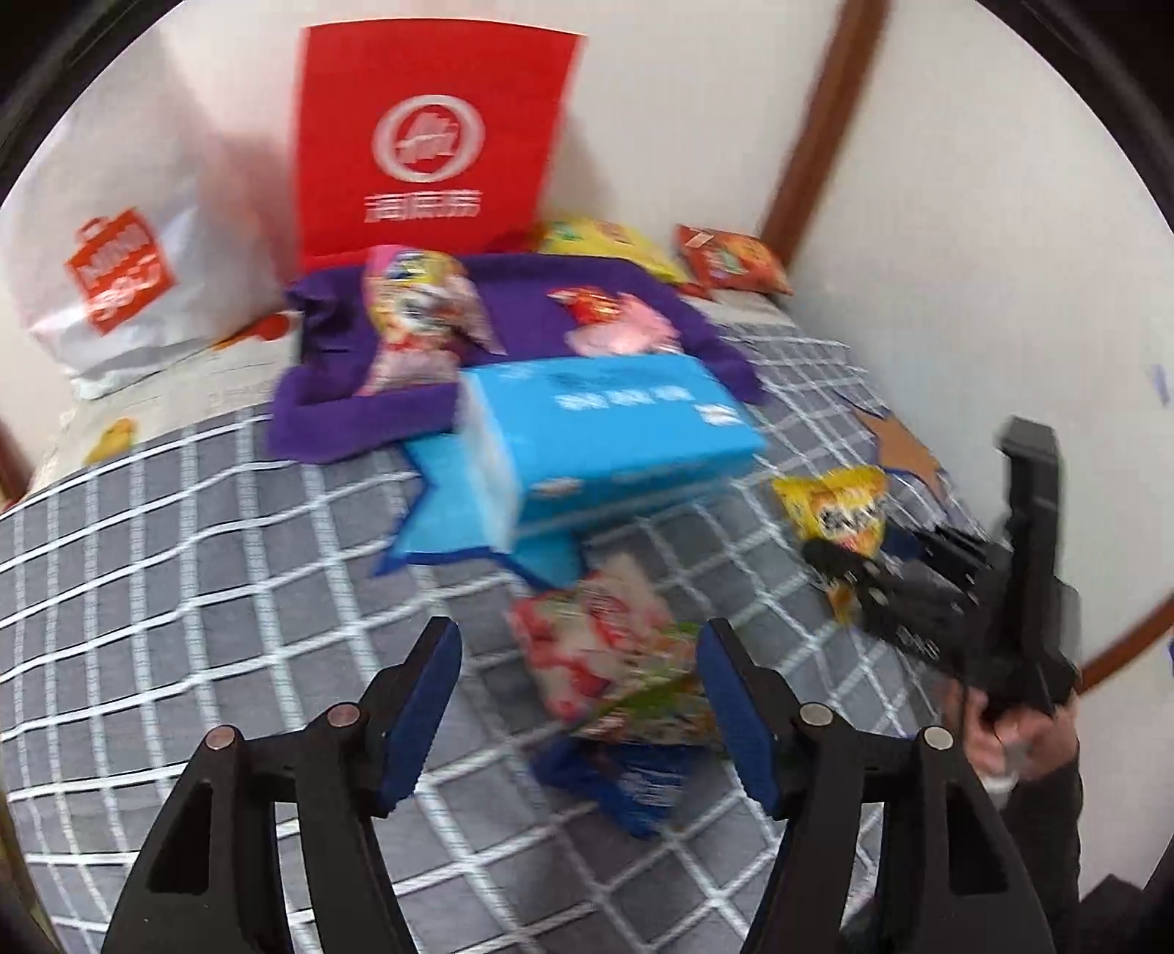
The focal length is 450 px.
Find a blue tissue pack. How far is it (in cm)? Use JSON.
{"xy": [602, 434], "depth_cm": 21.5}
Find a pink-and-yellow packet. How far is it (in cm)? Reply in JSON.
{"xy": [417, 323], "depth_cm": 24.5}
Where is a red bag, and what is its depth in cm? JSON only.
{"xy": [434, 139], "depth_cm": 26.5}
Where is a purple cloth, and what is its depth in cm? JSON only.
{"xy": [513, 293], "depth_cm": 39.0}
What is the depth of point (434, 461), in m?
0.254
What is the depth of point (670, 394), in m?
0.246
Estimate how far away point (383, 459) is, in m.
0.245
